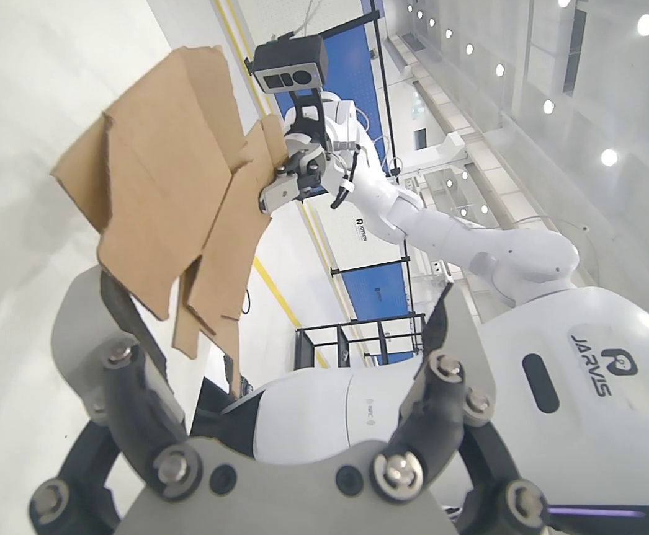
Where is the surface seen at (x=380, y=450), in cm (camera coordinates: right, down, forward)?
(1.2, 3.8, 6.2)

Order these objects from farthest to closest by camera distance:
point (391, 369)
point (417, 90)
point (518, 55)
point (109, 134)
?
point (417, 90), point (518, 55), point (391, 369), point (109, 134)

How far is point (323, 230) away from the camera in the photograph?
410.4cm

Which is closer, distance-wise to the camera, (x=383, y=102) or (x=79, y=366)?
(x=79, y=366)

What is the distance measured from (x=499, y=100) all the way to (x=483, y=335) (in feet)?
20.227

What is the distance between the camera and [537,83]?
436.5cm

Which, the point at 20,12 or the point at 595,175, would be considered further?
the point at 595,175

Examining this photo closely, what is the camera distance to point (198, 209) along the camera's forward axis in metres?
0.162

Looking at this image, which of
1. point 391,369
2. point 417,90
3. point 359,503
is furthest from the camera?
point 417,90

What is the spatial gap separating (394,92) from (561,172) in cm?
315.0

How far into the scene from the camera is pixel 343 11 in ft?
7.624

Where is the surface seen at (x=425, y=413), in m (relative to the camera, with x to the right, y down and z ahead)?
(0.024, 0.034, 0.072)

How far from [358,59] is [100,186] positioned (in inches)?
119.81

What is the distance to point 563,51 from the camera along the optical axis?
3.844 meters

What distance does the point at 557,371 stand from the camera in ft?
1.138

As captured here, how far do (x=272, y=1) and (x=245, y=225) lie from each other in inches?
115.61

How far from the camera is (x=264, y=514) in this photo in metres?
0.051

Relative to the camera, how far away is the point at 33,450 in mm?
195

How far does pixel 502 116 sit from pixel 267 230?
4.928 meters

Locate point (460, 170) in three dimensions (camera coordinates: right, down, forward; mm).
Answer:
(2531, -1815, 5787)

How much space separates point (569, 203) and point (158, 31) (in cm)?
544.4

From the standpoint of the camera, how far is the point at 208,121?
0.173 m

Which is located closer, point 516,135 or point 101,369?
point 101,369
